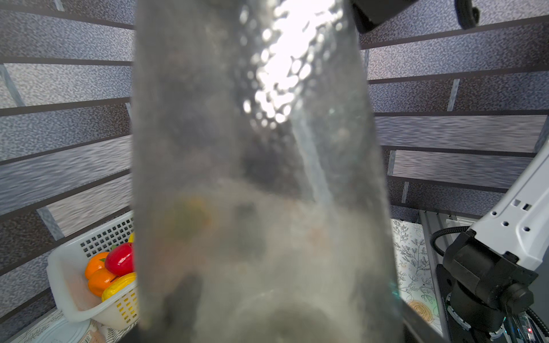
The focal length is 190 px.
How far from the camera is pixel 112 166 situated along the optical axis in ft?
1.703

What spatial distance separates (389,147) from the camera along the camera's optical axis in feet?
1.895

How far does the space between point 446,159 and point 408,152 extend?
0.090 metres

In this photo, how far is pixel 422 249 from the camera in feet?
1.523

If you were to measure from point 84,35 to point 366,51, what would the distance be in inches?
27.37

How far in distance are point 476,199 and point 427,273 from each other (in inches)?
11.14

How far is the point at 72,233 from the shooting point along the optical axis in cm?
46.0

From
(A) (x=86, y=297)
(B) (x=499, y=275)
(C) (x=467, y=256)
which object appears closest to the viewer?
(B) (x=499, y=275)

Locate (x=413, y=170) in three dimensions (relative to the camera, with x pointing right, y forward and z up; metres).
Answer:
(0.401, 0.568, 0.001)

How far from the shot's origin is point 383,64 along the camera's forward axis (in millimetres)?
517

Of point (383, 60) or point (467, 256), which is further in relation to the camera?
point (383, 60)

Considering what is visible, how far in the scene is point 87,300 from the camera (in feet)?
1.168

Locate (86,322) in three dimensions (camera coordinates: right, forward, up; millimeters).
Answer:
(-317, 319, -236)

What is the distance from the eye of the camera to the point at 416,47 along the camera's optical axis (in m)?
0.474

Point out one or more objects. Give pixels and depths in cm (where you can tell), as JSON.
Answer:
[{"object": "basket", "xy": [67, 273], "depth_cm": 38.6}, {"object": "held bottle", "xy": [261, 178]}]

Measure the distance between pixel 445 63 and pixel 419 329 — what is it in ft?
1.995

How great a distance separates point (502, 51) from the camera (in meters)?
0.413

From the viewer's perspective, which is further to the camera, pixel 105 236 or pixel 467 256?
pixel 105 236
